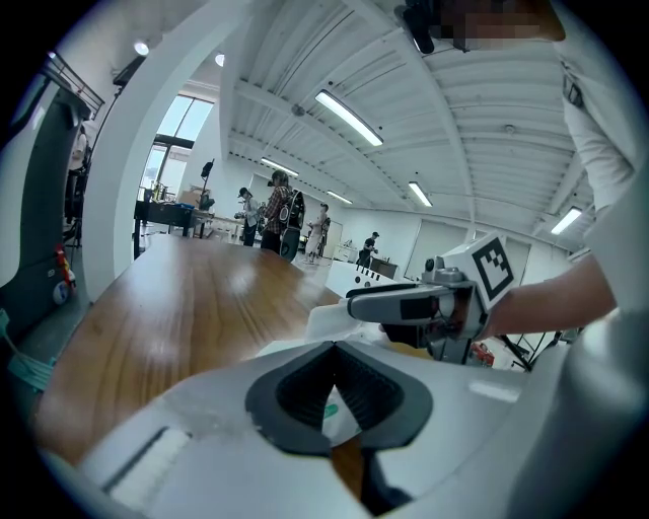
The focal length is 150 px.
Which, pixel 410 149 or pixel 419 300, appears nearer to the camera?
pixel 419 300

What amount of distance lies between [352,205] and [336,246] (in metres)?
1.56

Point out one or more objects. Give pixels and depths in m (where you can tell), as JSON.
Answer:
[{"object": "table", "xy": [193, 304], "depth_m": 0.222}, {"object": "pack", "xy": [330, 415]}]

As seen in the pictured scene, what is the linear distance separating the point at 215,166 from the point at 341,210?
4.63 m

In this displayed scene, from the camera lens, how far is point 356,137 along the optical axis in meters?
2.34

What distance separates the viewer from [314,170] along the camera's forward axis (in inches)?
165.29

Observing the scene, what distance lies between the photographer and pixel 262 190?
16.376ft

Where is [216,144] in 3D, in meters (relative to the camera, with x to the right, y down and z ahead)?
(-3.806, -4.020, 3.706)

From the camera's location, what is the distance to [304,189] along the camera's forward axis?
15.317ft

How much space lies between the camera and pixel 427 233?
13.539ft

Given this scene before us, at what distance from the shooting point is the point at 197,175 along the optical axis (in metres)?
3.76

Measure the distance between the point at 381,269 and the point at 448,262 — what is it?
4882 mm

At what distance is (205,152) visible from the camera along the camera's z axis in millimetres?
3617

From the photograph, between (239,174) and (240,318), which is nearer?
(240,318)

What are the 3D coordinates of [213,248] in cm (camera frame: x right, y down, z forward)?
(-50.5, -6.1, 57.6)

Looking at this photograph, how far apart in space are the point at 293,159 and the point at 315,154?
83.3cm

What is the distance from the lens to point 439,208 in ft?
12.58

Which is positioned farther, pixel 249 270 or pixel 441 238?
pixel 441 238
